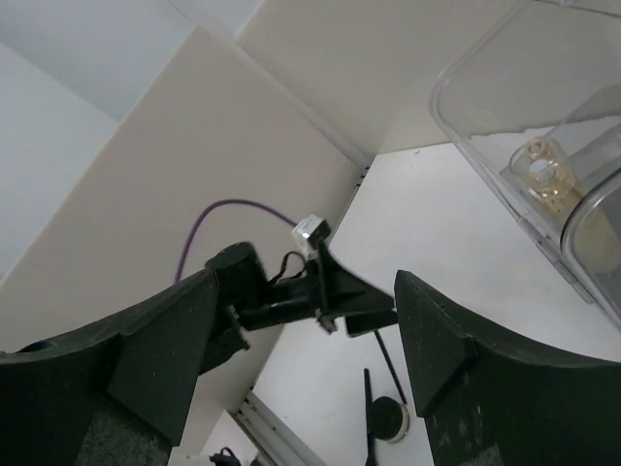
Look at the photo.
Estimate the distance that separates the dark jar at column 393, row 417 and the box at column 486, row 125.
Answer:
43.1 centimetres
Distance of the box at column 486, row 125 from camera < 20 centimetres?
Answer:
No
which is deeper the dark jar at column 393, row 417 or the point at column 305, row 423
Answer:
The point at column 305, row 423
Verify: the point at column 445, row 233 has smaller depth from the camera than the point at column 564, row 120.
Answer:
No
Determine whether the point at column 83, row 274 or the point at column 242, row 316 is closer to the camera.
Answer:
The point at column 242, row 316
